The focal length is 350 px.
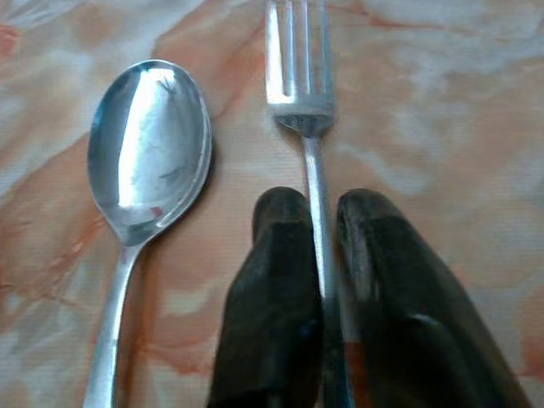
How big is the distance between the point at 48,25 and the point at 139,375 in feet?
0.519

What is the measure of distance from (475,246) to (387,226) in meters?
0.030

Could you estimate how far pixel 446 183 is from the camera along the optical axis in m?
0.102

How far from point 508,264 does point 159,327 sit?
0.094 metres

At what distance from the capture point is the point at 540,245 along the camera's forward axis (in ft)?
0.304

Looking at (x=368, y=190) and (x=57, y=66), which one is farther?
(x=57, y=66)

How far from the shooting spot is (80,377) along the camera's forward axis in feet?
0.288

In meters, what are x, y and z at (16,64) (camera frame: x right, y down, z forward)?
(-0.109, -0.060, 0.146)

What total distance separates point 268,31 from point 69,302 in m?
0.118

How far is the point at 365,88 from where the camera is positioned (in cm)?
12.2

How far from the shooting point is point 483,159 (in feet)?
0.350

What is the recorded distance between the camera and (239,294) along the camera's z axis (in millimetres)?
77

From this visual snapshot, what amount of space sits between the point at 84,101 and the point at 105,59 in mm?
23

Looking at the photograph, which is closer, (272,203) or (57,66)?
(272,203)

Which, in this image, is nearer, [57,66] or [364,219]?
[364,219]

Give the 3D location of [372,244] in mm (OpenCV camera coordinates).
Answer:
(23, 9, 77)

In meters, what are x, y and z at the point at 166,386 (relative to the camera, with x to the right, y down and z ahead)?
(-0.026, 0.045, 0.084)

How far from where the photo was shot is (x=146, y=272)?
3.93 inches

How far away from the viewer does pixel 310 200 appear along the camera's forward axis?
0.109 metres

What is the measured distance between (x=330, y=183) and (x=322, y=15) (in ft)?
0.244

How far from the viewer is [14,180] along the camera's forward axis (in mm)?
117
